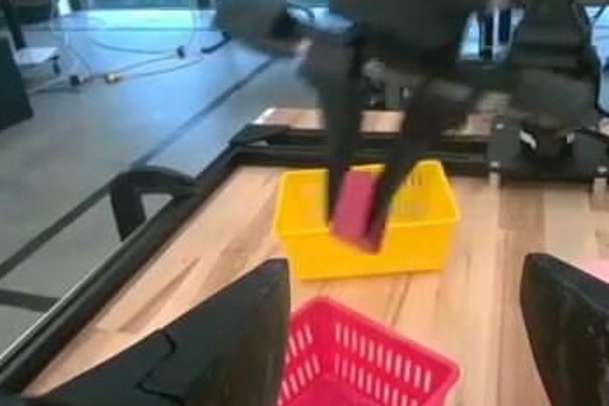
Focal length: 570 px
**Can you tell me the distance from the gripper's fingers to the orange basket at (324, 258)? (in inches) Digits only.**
14.4

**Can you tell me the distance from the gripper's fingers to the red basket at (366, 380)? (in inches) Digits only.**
10.9

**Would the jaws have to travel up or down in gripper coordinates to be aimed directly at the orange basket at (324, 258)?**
down

